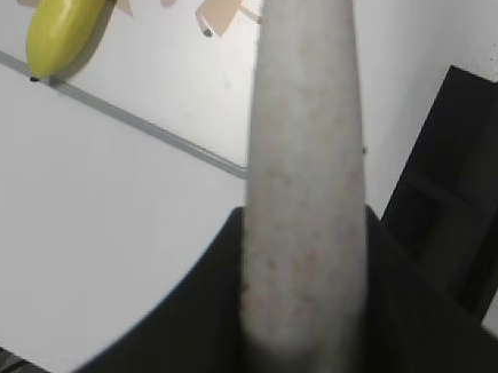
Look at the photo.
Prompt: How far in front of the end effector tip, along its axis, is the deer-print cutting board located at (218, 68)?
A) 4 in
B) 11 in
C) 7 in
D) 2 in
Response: B

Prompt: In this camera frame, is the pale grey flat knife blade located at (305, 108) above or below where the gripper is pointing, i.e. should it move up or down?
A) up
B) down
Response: A

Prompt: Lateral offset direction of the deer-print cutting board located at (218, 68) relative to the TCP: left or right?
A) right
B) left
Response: B

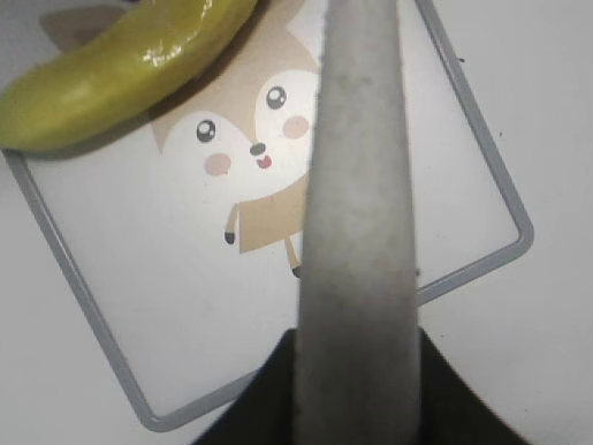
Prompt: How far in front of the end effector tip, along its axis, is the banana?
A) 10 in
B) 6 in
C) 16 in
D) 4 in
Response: B

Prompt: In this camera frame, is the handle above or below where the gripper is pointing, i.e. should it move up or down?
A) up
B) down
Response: A

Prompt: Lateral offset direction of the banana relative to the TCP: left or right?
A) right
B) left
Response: B

